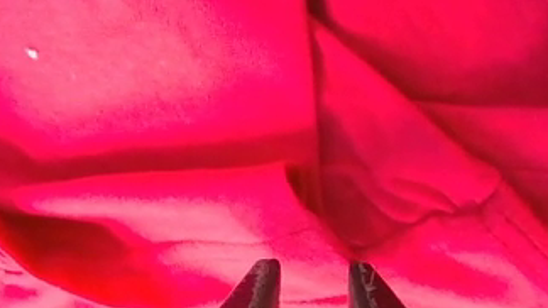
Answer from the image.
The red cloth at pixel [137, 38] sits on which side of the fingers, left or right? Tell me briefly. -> It's left for the red cloth.
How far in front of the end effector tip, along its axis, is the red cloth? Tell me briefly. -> The red cloth: 0.044m.
